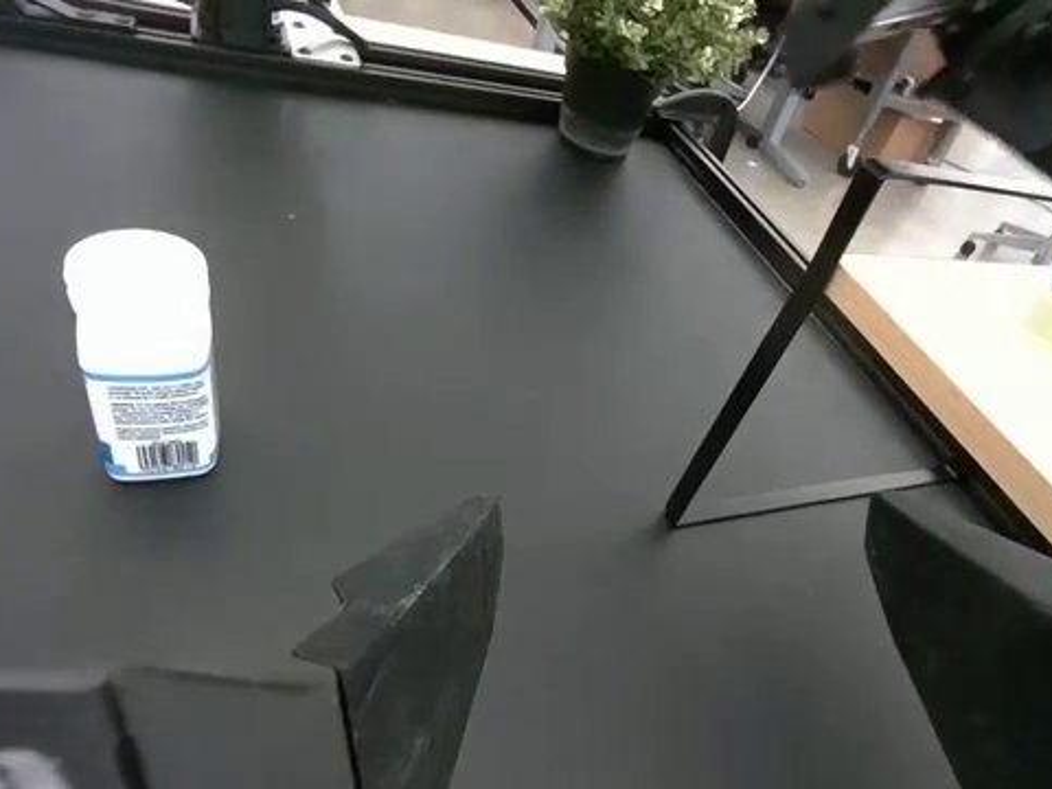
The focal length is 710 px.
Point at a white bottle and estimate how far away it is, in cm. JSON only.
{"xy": [136, 270], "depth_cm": 22.5}
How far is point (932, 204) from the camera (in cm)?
353.2
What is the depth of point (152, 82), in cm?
47.5
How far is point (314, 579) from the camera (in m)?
0.26
